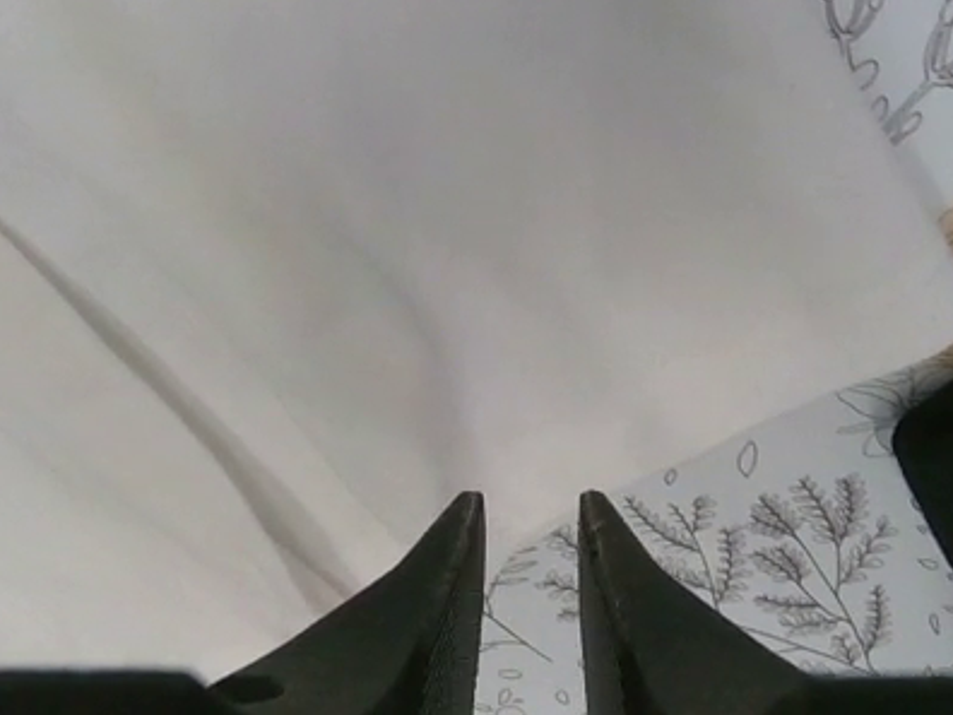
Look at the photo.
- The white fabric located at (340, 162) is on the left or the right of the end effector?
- Left
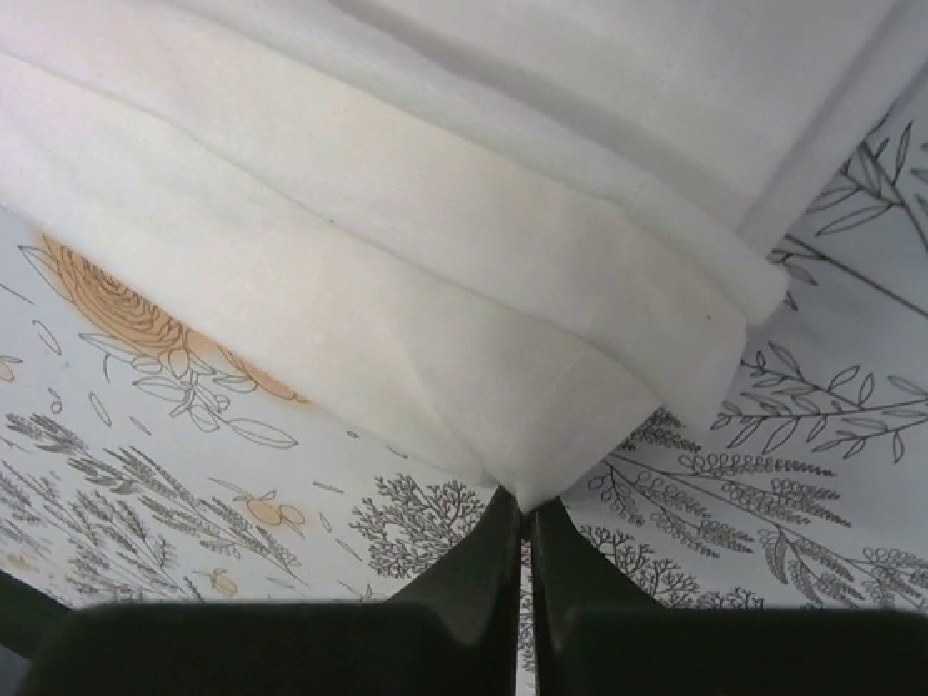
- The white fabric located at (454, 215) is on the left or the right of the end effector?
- Left
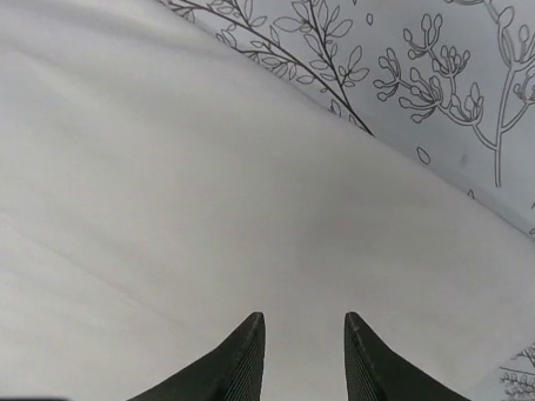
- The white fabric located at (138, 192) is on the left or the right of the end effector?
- Left
